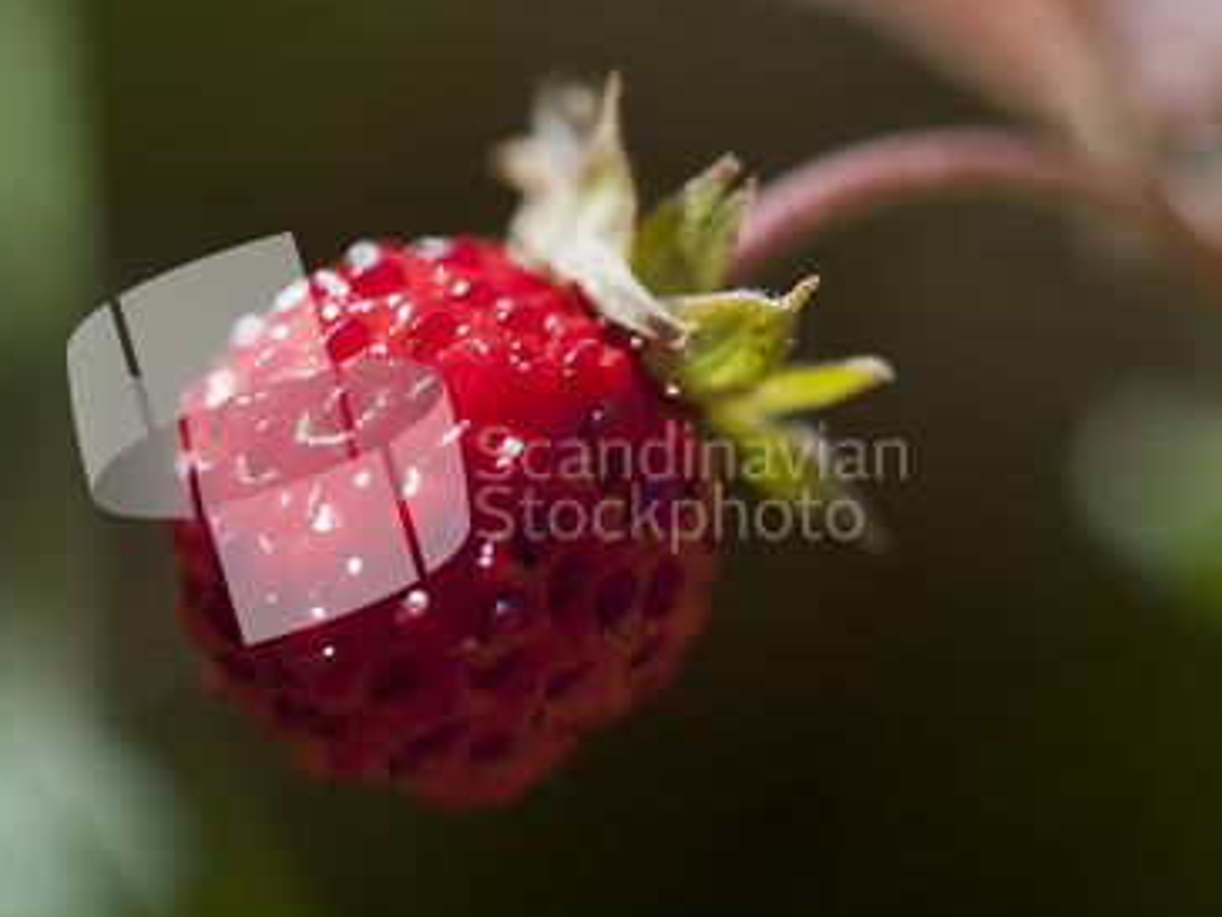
Tell me the distance between the wild strawberry at (528, 471) and the curved stem at (1008, 183). I need it in cm.
The distance is about 2 cm.
What's the distance from my viewpoint to the green sepal at (793, 465)? I need it in cm.
I'd say 4 cm.
Could you work out the distance between pixel (1180, 740) and the strawberry calyx at (676, 287)? I need it in cm.
The distance is about 3 cm.
What's the range from the camera to the strawberry calyx? I need it in cm.
Somewhere near 4 cm.
the wild strawberry further than 2.6 cm from cam
(Y/N)
Y
